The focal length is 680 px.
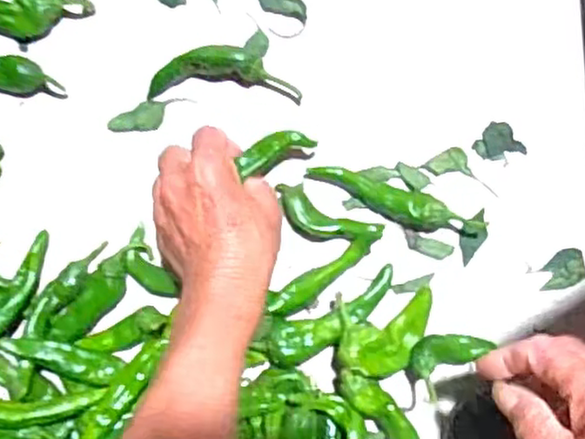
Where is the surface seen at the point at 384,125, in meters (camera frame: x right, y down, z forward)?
(0.069, -0.070, 0.508)

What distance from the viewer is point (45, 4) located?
20.90 inches

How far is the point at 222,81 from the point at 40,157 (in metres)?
0.158

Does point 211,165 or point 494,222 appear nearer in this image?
point 211,165

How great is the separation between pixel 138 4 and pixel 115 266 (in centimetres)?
20.2

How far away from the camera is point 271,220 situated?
1.418 feet

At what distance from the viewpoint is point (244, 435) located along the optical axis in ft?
1.573

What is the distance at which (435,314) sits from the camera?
0.493 metres

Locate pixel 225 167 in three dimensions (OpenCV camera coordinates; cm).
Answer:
(-4.2, -3.3, 43.5)

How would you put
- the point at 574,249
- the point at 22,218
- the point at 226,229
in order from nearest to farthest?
the point at 226,229
the point at 574,249
the point at 22,218

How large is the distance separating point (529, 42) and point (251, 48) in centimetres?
20.9

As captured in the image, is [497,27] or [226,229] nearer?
[226,229]

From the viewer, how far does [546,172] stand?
1.598 ft

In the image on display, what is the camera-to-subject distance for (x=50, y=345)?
492 mm

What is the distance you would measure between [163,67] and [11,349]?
23.3cm

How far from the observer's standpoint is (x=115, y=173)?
533mm

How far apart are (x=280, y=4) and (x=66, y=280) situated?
258 millimetres

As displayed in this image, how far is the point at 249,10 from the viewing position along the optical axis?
1.707ft

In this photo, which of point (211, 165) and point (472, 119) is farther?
point (472, 119)

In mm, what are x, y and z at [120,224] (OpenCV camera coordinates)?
(-131, 4, 530)

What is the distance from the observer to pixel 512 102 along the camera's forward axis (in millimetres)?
496

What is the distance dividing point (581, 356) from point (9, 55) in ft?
1.522

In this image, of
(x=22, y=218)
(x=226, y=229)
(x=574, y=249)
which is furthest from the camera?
(x=22, y=218)
